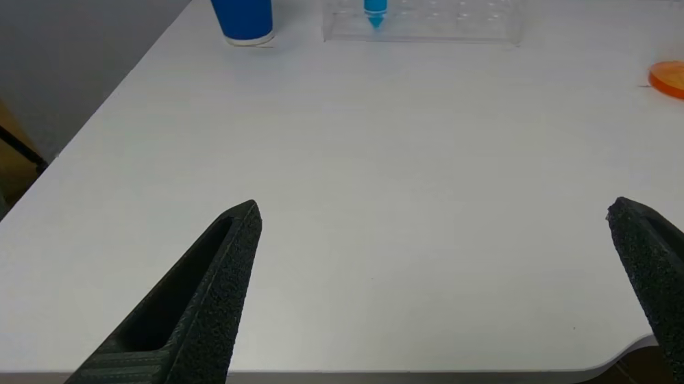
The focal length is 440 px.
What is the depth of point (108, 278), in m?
0.29
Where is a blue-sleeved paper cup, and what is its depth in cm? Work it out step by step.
Position in the image: (243, 5)
Endpoints: (216, 14), (271, 14)
Apparent span = 271 - 216 = 55 px
Physical span ~ 6.0 cm
Depth = focal length * physical span / apparent span = 440 * 6.0 / 55 = 48.0 cm
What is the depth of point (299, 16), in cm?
57.9
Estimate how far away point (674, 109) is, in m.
0.45
